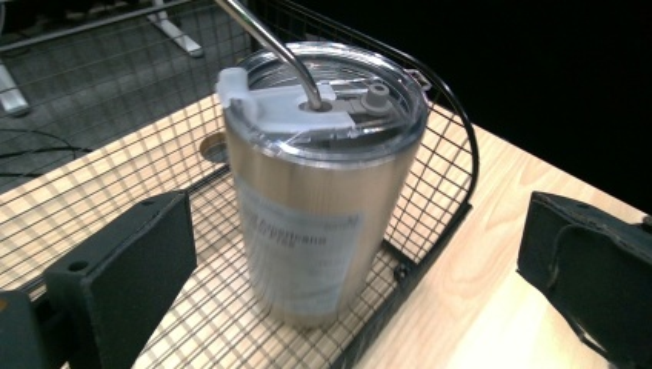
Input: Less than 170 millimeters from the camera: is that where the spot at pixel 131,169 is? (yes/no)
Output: No.
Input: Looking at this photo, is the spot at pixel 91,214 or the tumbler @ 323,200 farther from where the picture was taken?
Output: The spot at pixel 91,214.
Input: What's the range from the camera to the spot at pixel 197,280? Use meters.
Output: 0.258 meters.
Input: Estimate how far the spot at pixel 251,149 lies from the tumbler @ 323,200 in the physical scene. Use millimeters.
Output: 33 millimeters.
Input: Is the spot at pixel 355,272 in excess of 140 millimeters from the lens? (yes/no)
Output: Yes.
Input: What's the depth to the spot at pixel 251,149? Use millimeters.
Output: 123 millimeters.
